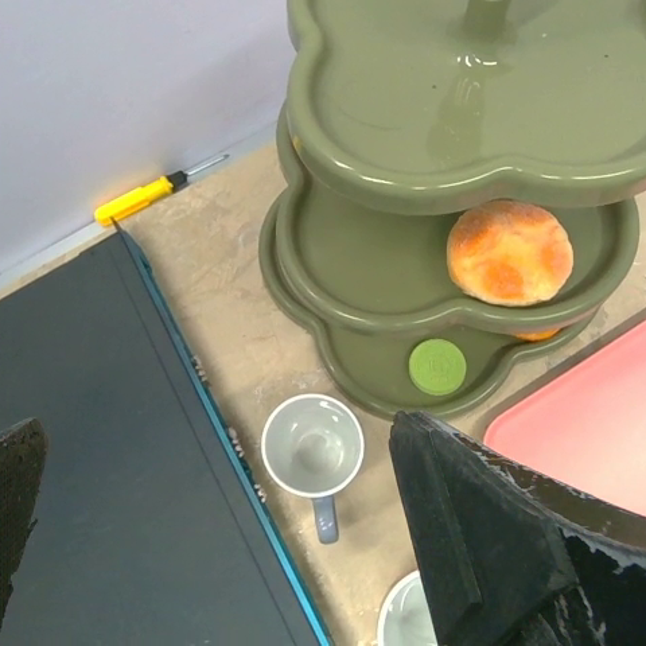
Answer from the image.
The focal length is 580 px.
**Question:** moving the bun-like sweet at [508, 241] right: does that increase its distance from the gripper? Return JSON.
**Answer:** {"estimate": true}

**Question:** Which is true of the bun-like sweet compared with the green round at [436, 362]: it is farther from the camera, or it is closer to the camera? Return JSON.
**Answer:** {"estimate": "closer"}

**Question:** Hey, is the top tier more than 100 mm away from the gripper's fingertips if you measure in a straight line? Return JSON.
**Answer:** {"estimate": true}

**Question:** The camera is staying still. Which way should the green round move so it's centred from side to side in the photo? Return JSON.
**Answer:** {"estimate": "left"}

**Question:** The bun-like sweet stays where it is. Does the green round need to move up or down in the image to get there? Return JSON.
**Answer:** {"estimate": "up"}

